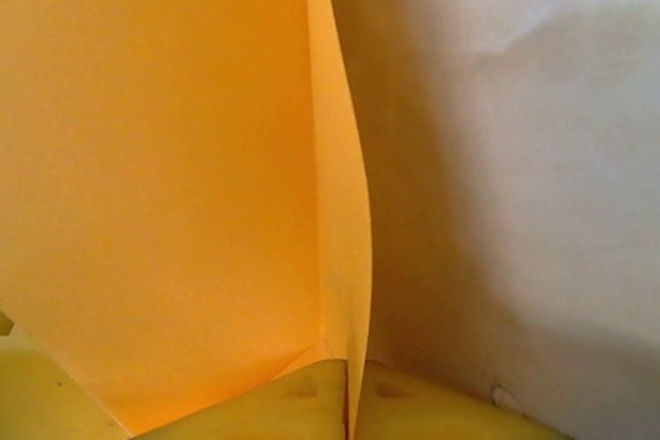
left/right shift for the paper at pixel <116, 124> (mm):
left: 36
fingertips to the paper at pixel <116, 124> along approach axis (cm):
1.4
